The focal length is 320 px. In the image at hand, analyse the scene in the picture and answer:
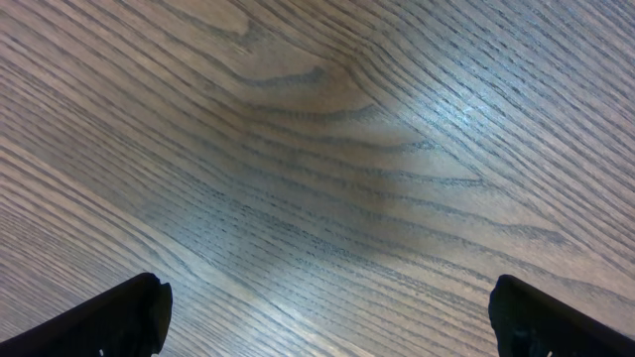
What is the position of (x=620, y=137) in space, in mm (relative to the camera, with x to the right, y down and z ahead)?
(138, -19, 146)

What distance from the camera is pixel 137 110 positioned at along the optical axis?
0.162 m

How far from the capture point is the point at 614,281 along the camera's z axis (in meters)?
0.166

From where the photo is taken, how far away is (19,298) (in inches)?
7.92

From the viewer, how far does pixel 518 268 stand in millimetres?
169

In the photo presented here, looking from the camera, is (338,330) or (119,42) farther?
(338,330)

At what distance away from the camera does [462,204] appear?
0.162m

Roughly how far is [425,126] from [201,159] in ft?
0.369

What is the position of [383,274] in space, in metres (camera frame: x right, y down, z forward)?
(0.035, 0.052, 0.176)

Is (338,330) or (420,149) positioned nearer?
(420,149)

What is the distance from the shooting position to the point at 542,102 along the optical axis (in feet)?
0.476

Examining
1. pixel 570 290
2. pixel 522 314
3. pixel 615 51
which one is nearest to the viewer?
pixel 522 314

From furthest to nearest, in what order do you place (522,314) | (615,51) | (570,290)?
(570,290) > (615,51) > (522,314)

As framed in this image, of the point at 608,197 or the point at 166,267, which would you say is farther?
the point at 166,267

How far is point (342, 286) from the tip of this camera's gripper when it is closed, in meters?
0.090

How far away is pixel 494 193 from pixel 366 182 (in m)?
0.063

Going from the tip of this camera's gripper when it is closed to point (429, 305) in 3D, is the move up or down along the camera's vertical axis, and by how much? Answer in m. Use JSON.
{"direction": "down", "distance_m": 0.037}

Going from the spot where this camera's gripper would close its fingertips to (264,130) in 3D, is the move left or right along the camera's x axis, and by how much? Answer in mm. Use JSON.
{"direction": "left", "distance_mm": 26}

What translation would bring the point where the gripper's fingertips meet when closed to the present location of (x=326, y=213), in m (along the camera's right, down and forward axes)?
(0.005, -0.016, 0.074)

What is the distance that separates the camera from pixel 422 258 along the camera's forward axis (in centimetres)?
17.2

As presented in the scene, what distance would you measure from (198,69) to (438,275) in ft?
0.530

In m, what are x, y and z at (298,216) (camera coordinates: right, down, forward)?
(-0.011, 0.020, 0.171)

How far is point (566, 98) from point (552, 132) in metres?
0.016

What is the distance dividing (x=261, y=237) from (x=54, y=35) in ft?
0.466

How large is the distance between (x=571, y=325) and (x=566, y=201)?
0.378 feet

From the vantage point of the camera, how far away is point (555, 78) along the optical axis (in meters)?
0.142

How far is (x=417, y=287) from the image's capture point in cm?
17.7
